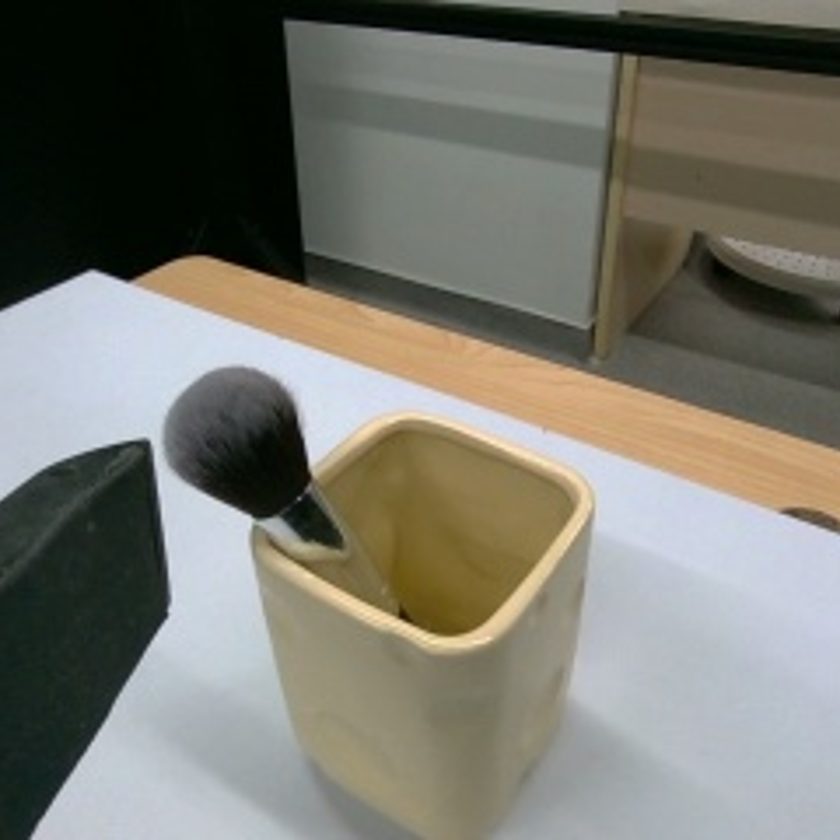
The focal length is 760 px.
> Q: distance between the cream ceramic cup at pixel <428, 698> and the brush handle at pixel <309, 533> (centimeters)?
~5.4 centimeters
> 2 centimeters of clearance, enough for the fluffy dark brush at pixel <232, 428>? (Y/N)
N
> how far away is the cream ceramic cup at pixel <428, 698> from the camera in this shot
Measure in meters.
~0.190 meters
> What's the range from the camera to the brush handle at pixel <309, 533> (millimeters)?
~208 millimeters
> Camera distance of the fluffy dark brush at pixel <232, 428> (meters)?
~0.184 meters
